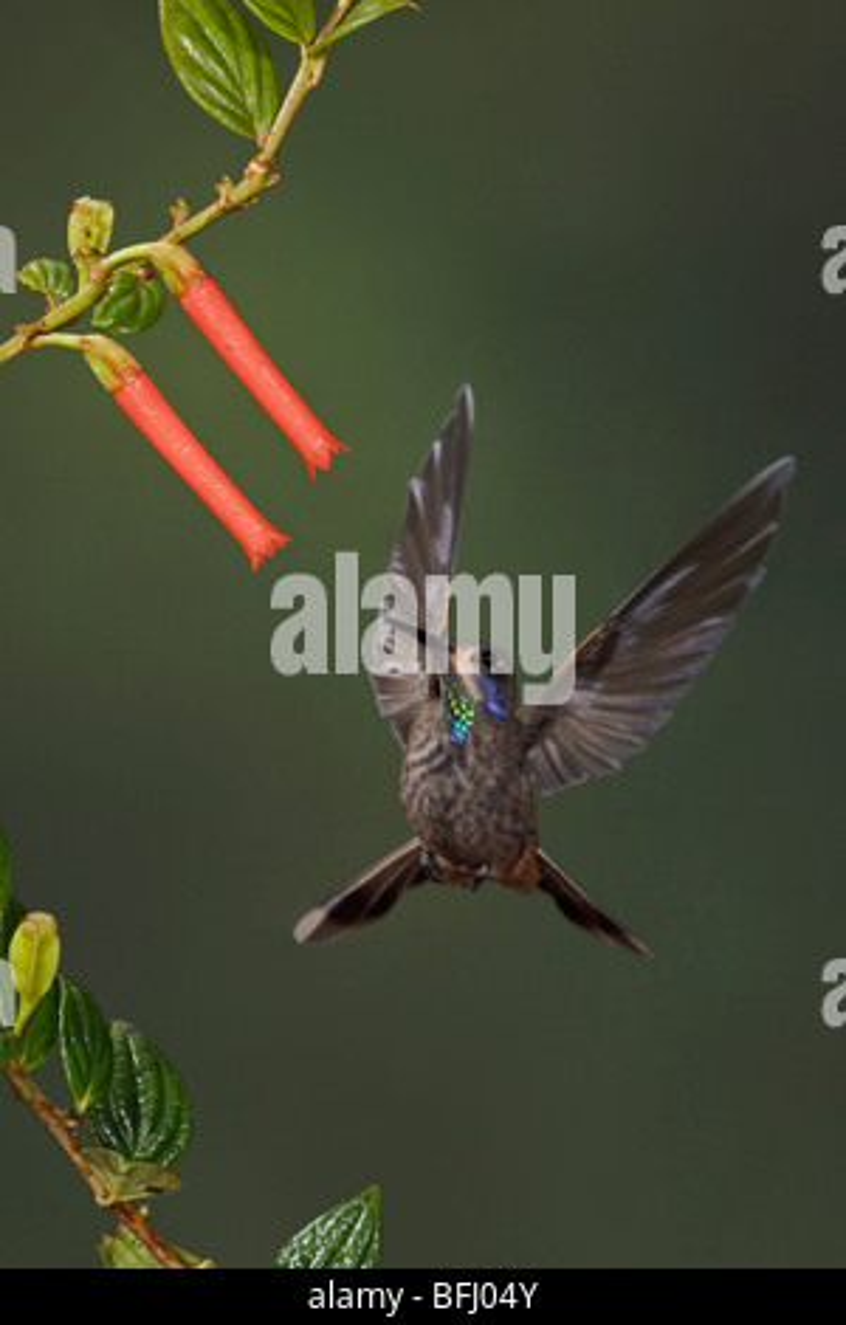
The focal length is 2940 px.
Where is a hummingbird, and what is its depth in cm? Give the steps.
Pixel: (542, 737)
Opposite edges: (317, 940), (779, 460)
Apparent size = sqrt((779 - 317)^2 + (940 - 460)^2) = 666 px
Physical size: about 11.4 cm
Distance = focal length * physical size / apparent size = 2940 * 11.4 / 666 = 50.3 cm
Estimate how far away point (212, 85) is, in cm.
46.2
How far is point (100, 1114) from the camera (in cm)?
48.1
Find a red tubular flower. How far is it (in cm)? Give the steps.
Pixel: (246, 356)
Opposite edges: (159, 243), (328, 466)
Apparent size = sqrt((328 - 159)^2 + (466 - 243)^2) = 280 px
Physical size: about 4.3 cm
Distance = focal length * physical size / apparent size = 2940 * 4.3 / 280 = 45.1 cm
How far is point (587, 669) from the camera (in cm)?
51.4
